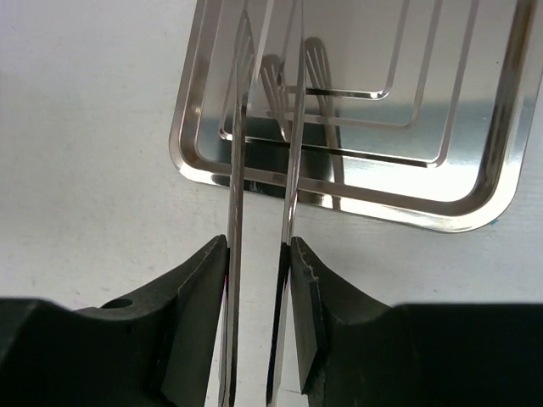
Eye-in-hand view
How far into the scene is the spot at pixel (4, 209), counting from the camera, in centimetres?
38.2 centimetres.
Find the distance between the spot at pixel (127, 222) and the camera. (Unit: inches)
12.5 inches.
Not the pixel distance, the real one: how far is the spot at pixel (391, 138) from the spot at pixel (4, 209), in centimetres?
42.5 centimetres.
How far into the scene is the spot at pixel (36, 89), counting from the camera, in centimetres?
37.2 centimetres.
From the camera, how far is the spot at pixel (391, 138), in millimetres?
233 millimetres.
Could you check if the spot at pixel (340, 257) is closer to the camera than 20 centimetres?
No.
